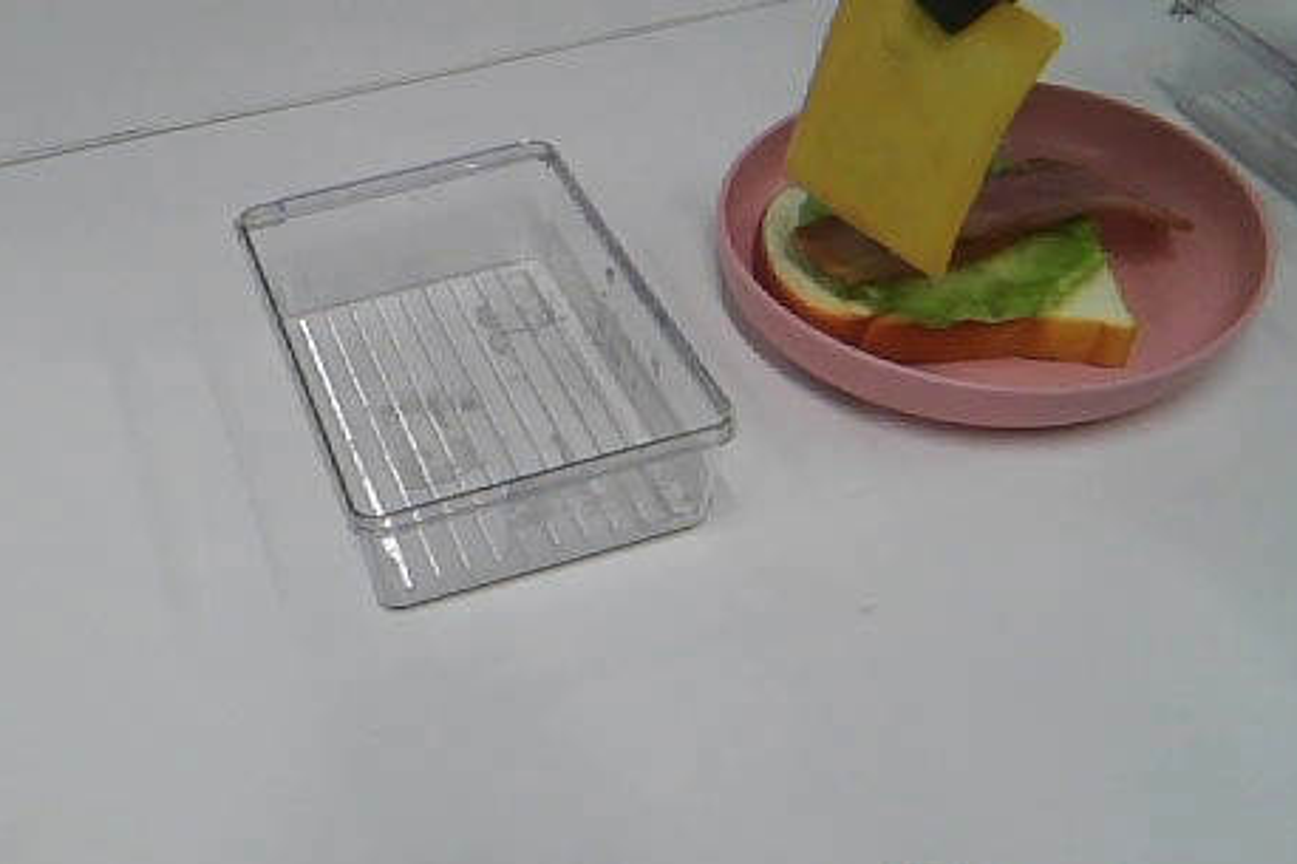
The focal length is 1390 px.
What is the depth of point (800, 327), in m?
0.53
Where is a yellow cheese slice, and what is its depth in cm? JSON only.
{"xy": [907, 114], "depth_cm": 49.5}
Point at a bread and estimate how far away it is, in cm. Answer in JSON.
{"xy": [1088, 327], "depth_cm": 52.2}
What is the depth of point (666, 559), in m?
0.49
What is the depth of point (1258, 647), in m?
0.45
